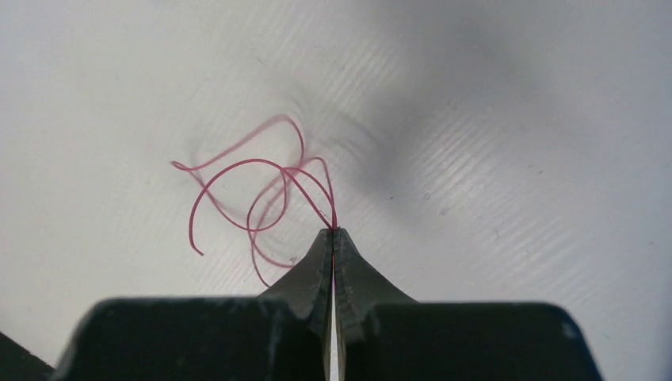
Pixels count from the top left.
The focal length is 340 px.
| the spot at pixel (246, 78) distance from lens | 0.17 metres |
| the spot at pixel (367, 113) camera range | 0.17 metres |
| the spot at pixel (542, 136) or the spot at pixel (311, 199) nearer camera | The spot at pixel (542, 136) |
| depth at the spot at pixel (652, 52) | 0.14 metres |
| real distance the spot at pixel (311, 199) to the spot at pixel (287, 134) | 0.04 metres |
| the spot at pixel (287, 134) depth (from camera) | 0.18 metres |
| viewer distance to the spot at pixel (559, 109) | 0.15 metres |
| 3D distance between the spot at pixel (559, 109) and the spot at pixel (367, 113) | 0.09 metres |
